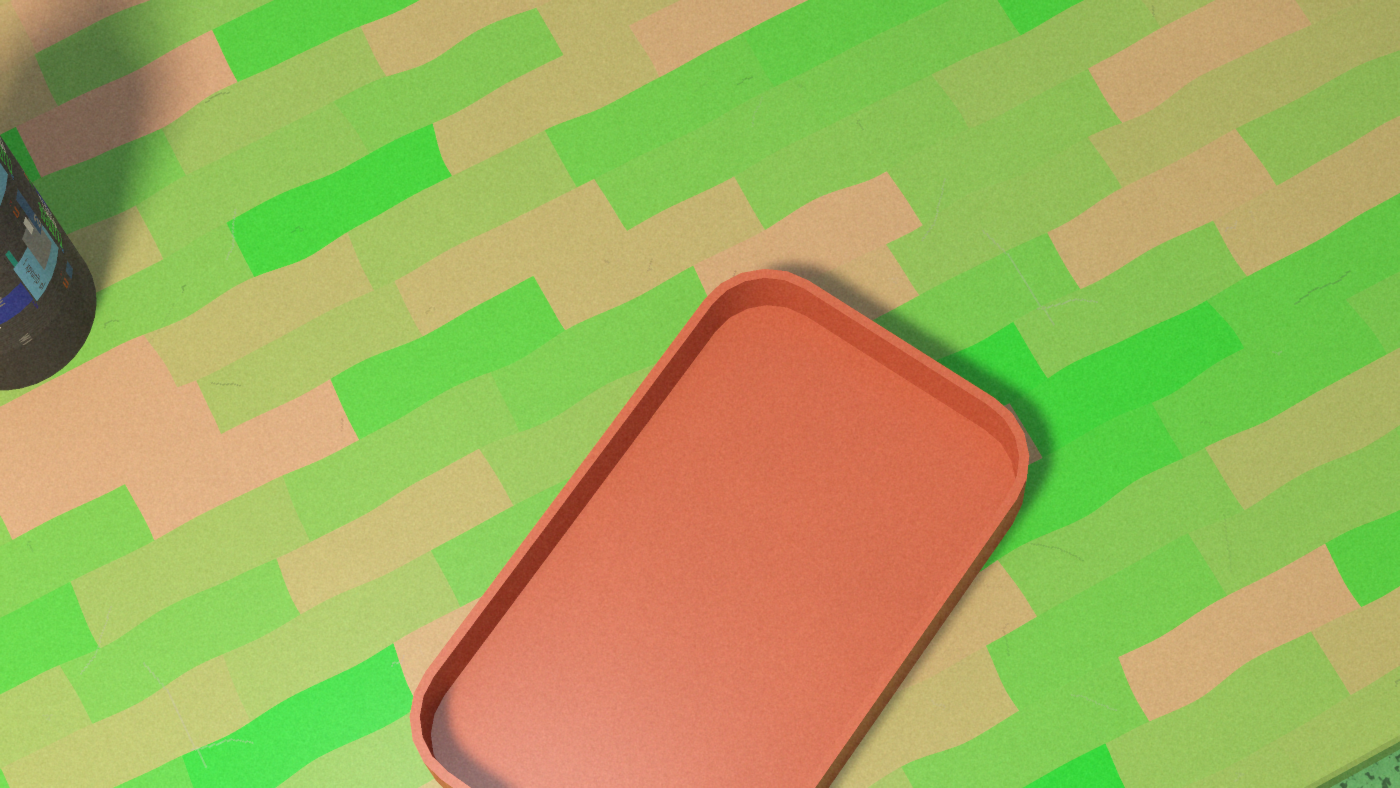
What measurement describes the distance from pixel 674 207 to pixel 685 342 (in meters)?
0.08

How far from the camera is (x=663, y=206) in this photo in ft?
4.09

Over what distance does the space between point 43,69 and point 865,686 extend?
46.4 cm

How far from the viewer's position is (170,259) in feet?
4.11

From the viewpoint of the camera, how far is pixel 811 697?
1.17 metres

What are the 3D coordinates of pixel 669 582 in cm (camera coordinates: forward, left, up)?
(118.6, 1.3, -7.8)

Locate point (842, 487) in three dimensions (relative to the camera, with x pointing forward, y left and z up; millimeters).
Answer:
(1196, -60, -39)

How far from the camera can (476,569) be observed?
47.08 inches

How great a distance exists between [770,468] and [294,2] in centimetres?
31.0

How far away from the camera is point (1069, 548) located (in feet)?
3.89

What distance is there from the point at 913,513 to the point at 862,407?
2.02 inches

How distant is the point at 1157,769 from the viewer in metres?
1.15

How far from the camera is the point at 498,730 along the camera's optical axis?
1169mm

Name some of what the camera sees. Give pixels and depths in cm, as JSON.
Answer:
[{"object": "tray", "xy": [732, 562], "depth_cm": 118.8}]

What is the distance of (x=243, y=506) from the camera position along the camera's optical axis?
121.1 centimetres
